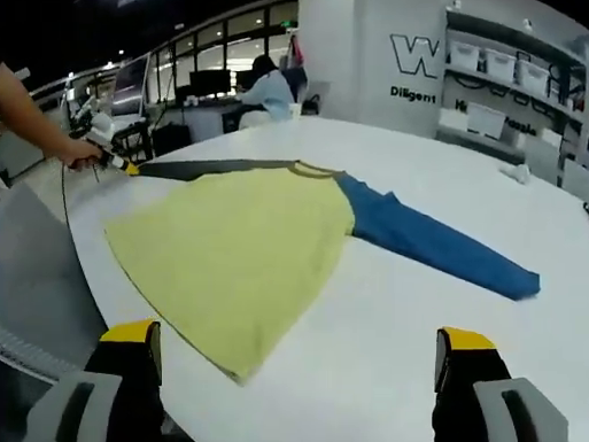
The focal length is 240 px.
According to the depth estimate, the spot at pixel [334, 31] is 2027 mm from the camera.
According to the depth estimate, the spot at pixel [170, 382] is 154 mm from the camera.
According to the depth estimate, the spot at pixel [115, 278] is 251 mm from the camera.
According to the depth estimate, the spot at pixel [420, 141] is 871 mm from the camera.
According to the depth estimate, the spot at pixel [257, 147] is 713 mm from the camera.
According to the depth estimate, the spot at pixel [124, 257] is 284 mm from the camera.
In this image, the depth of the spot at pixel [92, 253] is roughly 288 mm.
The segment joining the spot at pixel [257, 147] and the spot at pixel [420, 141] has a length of 661 mm.
